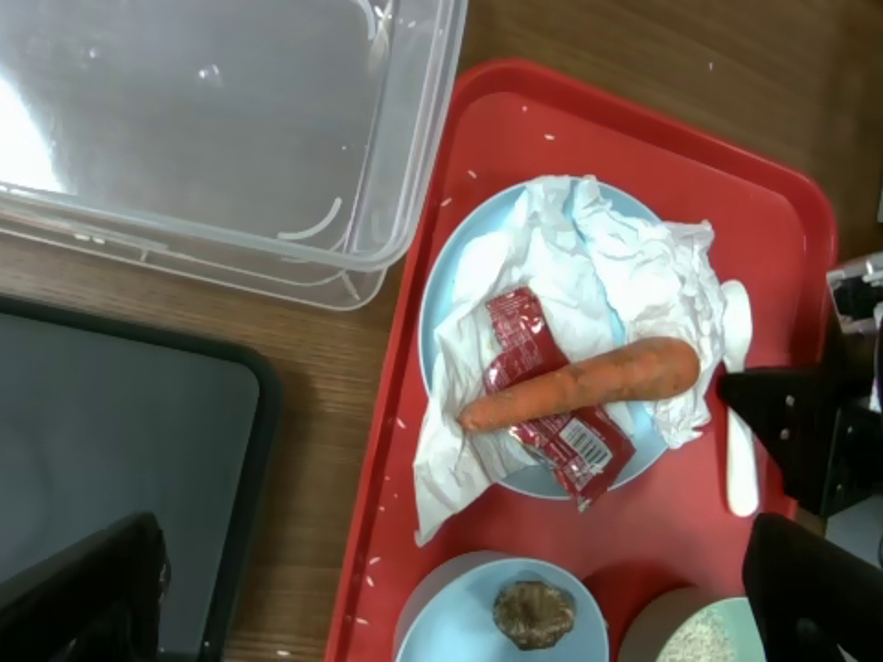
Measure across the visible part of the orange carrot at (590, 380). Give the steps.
Physical size ≈ 13.2 cm
Edge pixels: (475, 401), (698, 361)
Apparent size = √((698 - 475)² + (401 - 361)²) = 227 px
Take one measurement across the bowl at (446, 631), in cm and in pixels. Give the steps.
Physical size ≈ 10.5 cm
Edge pixels: (403, 606), (598, 606)
Apparent size = 598 - 403 = 195 px
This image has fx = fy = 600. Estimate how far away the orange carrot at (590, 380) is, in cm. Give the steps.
Depth = focal length × physical size / apparent size = 600 × 13.2 / 227 = 34.9 cm
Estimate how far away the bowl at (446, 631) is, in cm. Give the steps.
Depth = focal length × physical size / apparent size = 600 × 10.5 / 195 = 32.3 cm
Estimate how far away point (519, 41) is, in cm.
35.7
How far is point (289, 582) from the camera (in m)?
0.313
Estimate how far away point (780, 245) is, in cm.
41.8
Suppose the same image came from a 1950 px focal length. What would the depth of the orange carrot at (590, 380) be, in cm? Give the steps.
Depth = focal length × physical size / apparent size = 1950 × 13.2 / 227 = 113.4 cm
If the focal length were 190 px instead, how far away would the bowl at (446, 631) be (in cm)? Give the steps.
Depth = focal length × physical size / apparent size = 190 × 10.5 / 195 = 10.2 cm
